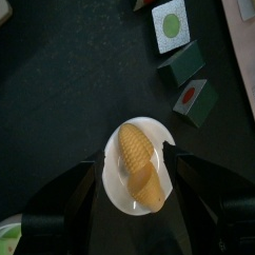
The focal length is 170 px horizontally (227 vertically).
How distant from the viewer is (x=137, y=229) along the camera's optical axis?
248 millimetres

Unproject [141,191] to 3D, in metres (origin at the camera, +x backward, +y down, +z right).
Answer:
(-0.192, 0.056, 0.017)

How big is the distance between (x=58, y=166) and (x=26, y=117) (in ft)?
0.199

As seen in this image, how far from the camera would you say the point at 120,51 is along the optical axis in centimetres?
21.0

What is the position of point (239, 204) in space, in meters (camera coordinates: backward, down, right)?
(-0.071, 0.025, 0.048)

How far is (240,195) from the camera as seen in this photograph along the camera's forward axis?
72 mm

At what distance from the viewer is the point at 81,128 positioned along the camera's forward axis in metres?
0.216

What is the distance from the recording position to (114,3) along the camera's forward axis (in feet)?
0.661

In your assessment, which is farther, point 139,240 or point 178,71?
point 139,240

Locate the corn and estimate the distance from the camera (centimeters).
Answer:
(138, 167), 18.7 centimeters

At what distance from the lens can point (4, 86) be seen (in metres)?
0.198

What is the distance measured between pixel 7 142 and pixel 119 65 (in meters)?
0.162

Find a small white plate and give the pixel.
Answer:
(114,177)

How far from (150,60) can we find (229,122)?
5.39 inches

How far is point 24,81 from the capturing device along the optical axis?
200mm

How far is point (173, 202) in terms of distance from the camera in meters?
0.250

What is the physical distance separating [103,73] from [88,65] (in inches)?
0.77

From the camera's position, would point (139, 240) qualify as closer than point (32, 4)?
No
